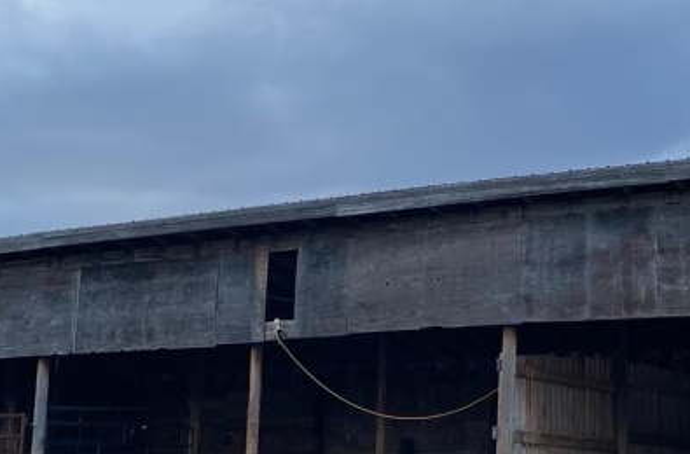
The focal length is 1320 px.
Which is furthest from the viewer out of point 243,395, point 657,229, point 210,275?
point 243,395

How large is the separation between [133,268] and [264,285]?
2511 millimetres

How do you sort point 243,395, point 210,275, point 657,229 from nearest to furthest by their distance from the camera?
point 657,229, point 210,275, point 243,395

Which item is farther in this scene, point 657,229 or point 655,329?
point 655,329

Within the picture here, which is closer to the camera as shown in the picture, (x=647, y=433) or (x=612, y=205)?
(x=612, y=205)

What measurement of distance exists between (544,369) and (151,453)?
952cm

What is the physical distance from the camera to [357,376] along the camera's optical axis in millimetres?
21908

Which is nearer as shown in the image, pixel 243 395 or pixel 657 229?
pixel 657 229

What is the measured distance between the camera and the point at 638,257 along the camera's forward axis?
14804 mm

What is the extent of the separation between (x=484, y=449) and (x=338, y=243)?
4789mm

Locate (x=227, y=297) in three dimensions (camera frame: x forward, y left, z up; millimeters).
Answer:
(18460, 1634, -987)

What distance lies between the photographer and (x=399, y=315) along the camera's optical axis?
16.6 m

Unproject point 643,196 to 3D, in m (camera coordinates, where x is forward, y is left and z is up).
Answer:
(14.88, -3.38, 0.34)

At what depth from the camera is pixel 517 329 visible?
645 inches

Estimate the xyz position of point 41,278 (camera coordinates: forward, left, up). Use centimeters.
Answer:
(2064, 475, -80)

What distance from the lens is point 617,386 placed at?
18.1m

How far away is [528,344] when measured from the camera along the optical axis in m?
19.6

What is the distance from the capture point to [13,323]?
20.8m

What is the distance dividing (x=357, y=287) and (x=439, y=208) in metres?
1.61

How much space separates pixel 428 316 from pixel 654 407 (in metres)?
5.04

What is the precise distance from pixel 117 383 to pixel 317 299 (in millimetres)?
8943

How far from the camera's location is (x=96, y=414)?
83.7 feet

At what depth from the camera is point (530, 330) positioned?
18809 mm
